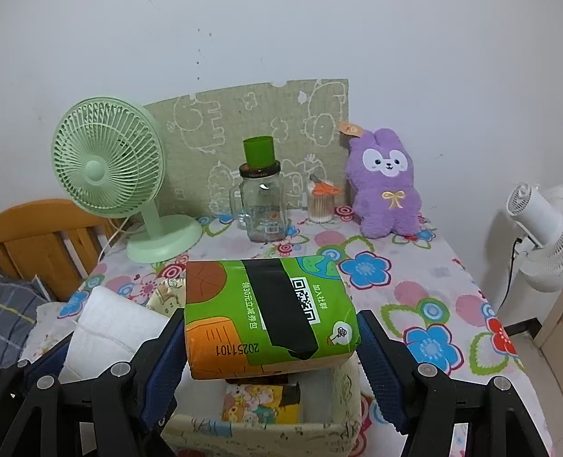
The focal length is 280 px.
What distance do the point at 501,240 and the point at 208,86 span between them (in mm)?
898

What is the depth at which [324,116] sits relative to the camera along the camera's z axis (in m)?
0.54

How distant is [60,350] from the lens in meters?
0.10

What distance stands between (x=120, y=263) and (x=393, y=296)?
505 mm

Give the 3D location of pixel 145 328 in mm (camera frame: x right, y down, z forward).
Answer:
(-63, 46, 112)

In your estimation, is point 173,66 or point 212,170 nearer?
point 173,66

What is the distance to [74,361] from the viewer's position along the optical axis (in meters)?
0.10

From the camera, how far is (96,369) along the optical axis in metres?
0.10

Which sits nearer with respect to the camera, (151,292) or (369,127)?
(151,292)

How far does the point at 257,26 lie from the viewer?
0.44 m

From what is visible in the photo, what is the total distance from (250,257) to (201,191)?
9.32 inches

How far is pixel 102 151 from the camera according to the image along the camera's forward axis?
33.6cm

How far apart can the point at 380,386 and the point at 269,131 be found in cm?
54.2

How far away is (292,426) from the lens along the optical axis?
140mm

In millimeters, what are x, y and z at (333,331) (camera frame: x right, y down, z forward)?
(21, 40, 102)

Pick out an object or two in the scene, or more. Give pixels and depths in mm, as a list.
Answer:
- flower-printed tablecloth (434,294): 348 mm
- fluffy purple plush rabbit (384,182): 472 mm
- mint-green desk fan (114,177): 364 mm

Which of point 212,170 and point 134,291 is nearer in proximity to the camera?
point 134,291

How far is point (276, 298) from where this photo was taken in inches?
4.30
